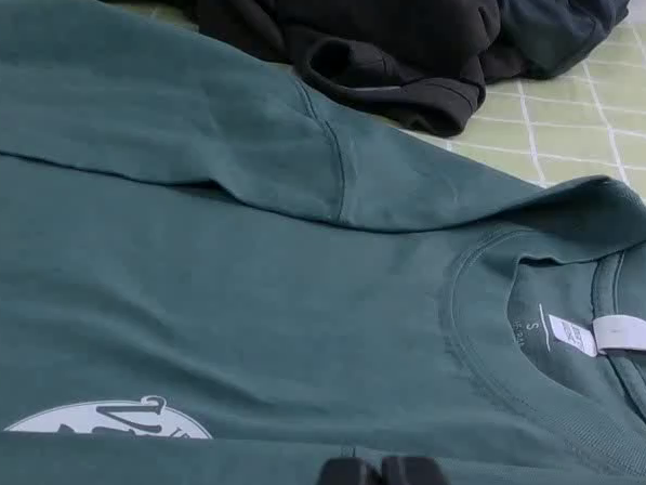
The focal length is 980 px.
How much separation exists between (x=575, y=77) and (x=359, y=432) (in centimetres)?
38.1

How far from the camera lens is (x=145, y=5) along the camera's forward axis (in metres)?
0.650

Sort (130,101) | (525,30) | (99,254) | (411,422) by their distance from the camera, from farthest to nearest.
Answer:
(525,30), (130,101), (99,254), (411,422)

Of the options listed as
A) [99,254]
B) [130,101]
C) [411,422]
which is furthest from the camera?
[130,101]

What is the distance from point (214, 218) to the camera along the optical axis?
443mm

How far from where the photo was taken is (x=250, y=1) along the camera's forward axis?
58.9 cm

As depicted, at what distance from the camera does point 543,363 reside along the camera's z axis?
379 millimetres

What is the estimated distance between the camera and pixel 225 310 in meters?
0.387

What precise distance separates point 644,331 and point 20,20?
13.75 inches

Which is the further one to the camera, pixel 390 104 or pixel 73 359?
pixel 390 104

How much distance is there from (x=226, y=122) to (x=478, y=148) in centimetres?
13.8

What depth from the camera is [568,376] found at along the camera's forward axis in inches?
14.69

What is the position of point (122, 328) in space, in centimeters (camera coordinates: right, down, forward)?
(-7.5, 3.2, 37.0)

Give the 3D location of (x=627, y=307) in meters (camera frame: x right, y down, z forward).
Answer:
(0.131, 0.028, 0.418)

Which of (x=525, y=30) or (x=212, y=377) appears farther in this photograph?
(x=525, y=30)

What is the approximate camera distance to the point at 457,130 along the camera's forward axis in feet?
1.787

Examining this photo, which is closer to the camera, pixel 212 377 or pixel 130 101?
pixel 212 377

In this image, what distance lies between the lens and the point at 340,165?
0.477 m

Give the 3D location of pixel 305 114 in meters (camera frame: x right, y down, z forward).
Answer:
(-0.009, -0.066, 0.509)

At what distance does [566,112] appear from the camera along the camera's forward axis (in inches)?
23.31

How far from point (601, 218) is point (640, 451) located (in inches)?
5.63

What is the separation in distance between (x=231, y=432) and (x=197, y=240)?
0.119 meters

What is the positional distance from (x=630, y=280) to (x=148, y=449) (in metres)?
0.231
